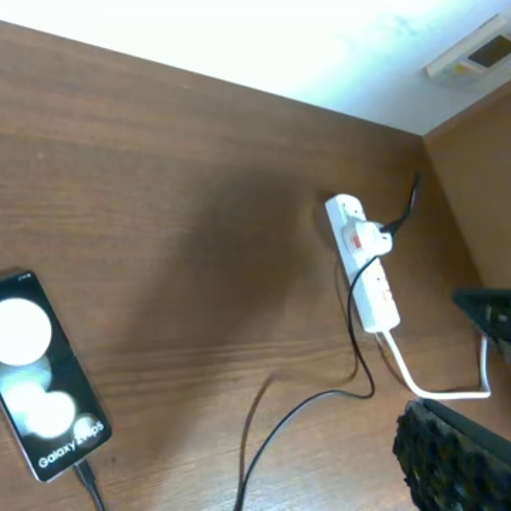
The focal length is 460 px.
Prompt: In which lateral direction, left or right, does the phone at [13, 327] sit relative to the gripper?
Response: left

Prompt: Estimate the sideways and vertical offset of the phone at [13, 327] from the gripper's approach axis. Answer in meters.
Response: left: 0.152 meters; down: 0.150 meters

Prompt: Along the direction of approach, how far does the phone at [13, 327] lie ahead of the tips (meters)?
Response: approximately 0.247 meters

